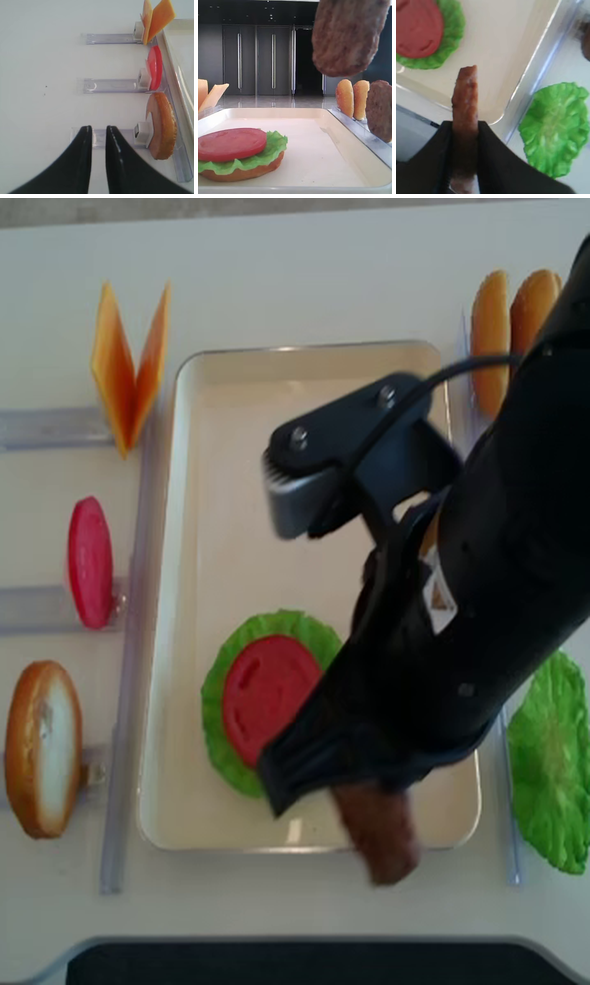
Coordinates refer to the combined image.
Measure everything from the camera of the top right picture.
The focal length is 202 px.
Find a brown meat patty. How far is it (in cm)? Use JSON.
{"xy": [465, 100], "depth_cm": 10.4}
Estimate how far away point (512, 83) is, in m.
0.28
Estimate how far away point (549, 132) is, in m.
0.24
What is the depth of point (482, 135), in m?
0.10
